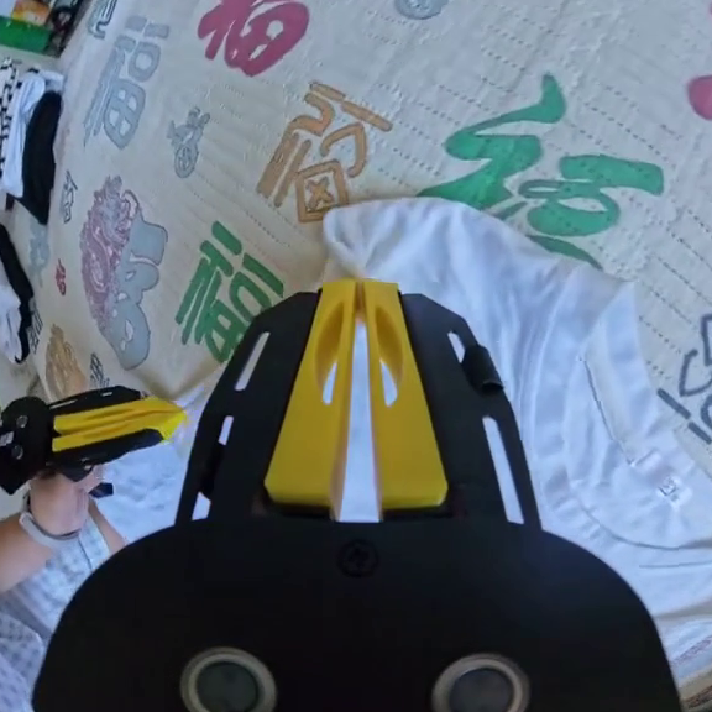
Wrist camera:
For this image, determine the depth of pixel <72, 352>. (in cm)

Around 39.2 cm.

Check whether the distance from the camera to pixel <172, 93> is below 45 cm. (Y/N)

Y.

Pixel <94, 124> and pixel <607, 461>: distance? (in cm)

Around 53.1 cm, point to point.

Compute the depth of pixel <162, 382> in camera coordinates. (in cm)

About 28.2 cm.

